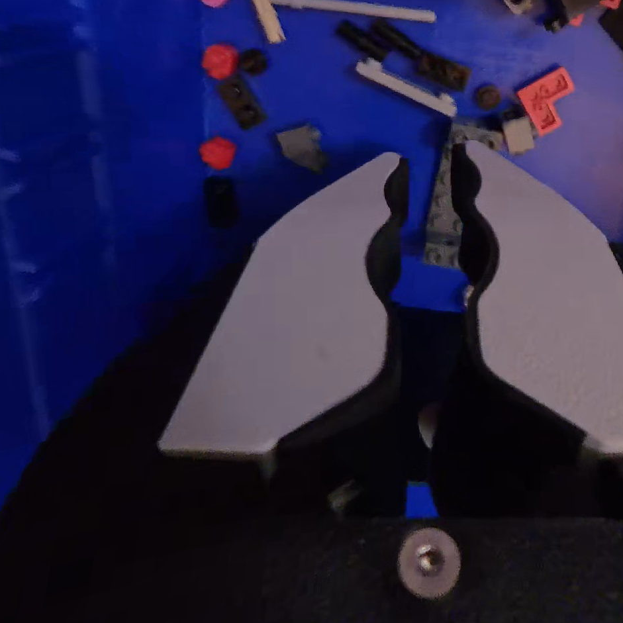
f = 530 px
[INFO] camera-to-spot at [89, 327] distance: 148 mm
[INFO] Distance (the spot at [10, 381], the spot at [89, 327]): 23 mm
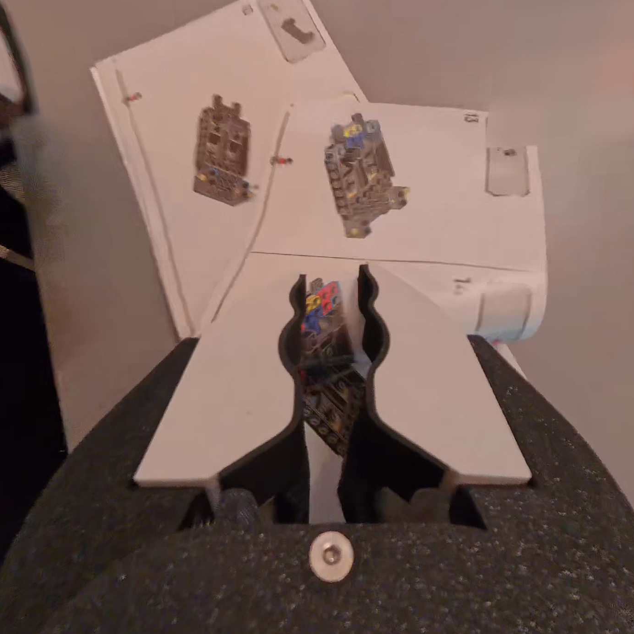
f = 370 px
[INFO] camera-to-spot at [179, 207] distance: 190 mm
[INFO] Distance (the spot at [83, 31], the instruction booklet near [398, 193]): 225 mm
